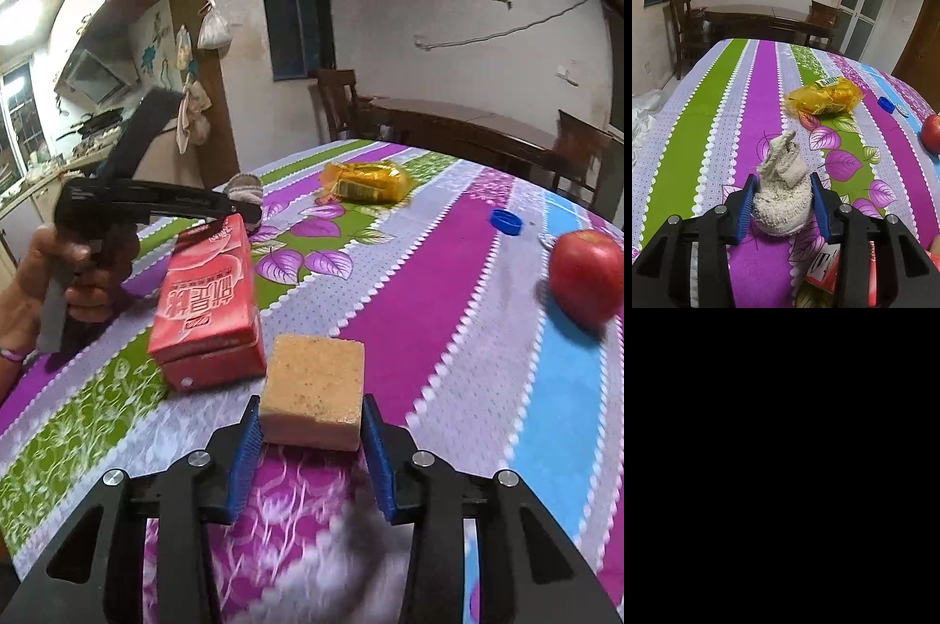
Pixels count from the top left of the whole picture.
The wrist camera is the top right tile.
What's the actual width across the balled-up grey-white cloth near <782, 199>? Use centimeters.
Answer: Approximately 3.4 cm
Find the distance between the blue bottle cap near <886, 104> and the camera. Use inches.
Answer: Approximately 10.5 in
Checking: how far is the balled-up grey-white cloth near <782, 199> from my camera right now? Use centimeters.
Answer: Approximately 9.7 cm
